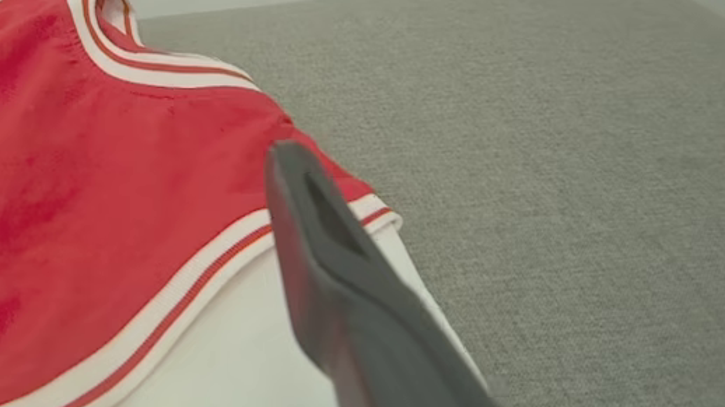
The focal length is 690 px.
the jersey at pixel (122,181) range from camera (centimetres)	25
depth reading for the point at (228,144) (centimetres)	26
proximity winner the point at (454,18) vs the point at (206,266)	point at (206,266)
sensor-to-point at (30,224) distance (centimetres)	23
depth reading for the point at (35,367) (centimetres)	19
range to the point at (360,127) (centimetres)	32
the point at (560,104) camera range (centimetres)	35
